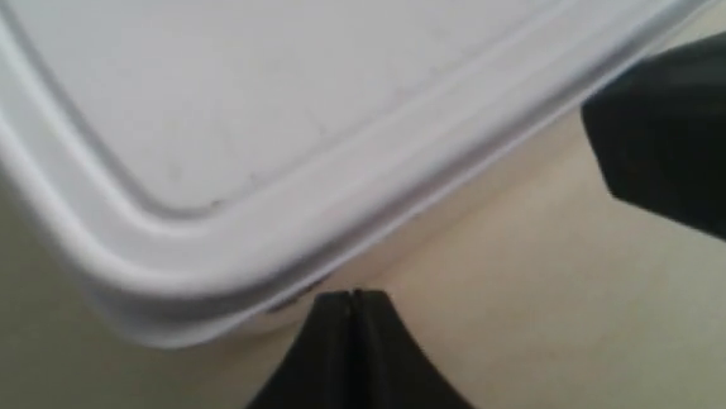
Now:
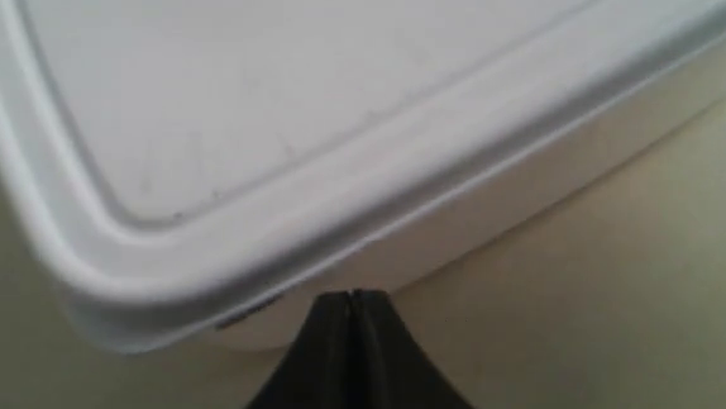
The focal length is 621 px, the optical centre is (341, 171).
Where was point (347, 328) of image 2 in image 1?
on the gripper
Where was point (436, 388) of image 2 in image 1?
on the gripper
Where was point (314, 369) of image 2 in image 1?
on the gripper
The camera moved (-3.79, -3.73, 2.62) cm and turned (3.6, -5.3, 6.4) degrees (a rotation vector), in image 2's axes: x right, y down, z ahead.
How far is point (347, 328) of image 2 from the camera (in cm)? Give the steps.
In image 1: it moves with the camera, so can't triangulate
Depth by eye ≈ 9.9 cm
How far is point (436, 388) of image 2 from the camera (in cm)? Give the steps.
In image 1: it moves with the camera, so can't triangulate
Depth by eye ≈ 8.2 cm
